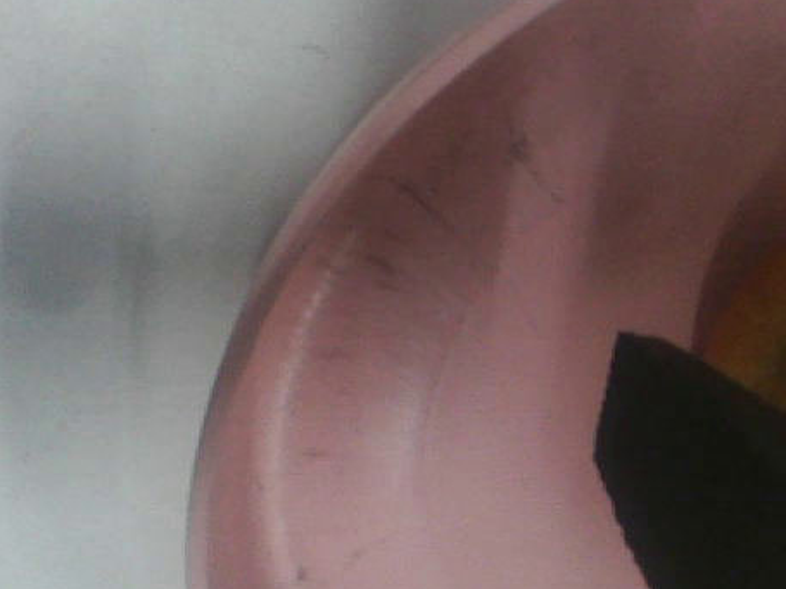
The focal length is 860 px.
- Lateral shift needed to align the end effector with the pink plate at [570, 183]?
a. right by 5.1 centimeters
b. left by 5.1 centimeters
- a. right by 5.1 centimeters
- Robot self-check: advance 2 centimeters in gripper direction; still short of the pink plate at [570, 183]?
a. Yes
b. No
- a. Yes
